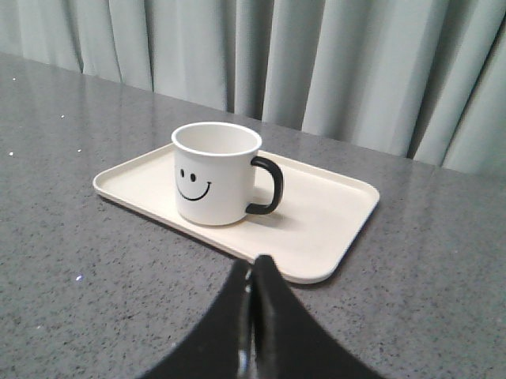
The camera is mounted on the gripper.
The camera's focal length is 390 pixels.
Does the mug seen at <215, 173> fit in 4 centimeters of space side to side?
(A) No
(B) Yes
(A) No
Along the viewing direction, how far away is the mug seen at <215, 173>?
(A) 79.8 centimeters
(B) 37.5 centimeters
(B) 37.5 centimeters
